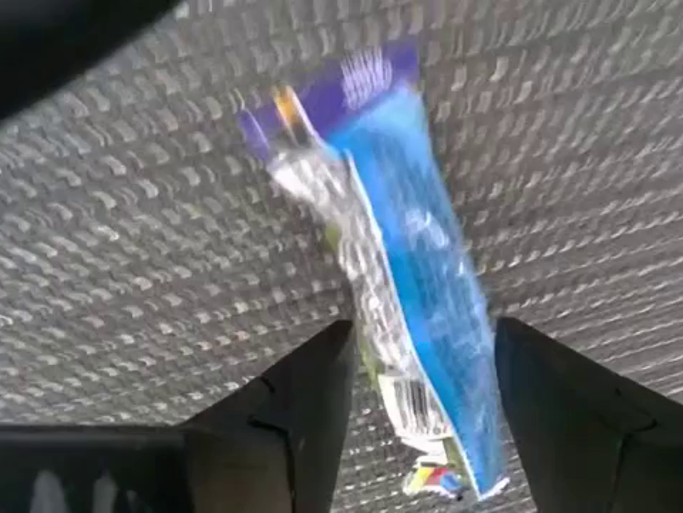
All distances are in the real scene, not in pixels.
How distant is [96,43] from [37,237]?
0.050 metres

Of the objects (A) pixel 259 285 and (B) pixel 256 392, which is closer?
(B) pixel 256 392

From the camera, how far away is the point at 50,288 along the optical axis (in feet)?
0.418

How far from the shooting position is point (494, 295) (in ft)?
0.441

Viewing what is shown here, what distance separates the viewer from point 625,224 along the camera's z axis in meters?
0.129

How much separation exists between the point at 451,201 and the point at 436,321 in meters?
0.032

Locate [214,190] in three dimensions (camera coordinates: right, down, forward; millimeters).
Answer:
(-32, -17, 120)

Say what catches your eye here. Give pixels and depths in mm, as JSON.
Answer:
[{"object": "bar", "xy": [404, 287], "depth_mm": 114}]

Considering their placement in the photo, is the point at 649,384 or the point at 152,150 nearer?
the point at 152,150

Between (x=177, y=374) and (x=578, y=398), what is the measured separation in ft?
0.365

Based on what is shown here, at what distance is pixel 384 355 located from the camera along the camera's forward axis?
0.397ft

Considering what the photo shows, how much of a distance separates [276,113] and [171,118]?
25mm

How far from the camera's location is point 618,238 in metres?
0.130

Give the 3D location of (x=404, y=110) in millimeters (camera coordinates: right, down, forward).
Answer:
(15, -35, 110)

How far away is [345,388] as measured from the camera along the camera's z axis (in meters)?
0.092

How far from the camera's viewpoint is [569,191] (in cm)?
12.4

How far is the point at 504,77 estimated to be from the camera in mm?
113

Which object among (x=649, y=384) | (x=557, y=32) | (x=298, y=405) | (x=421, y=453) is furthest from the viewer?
(x=649, y=384)
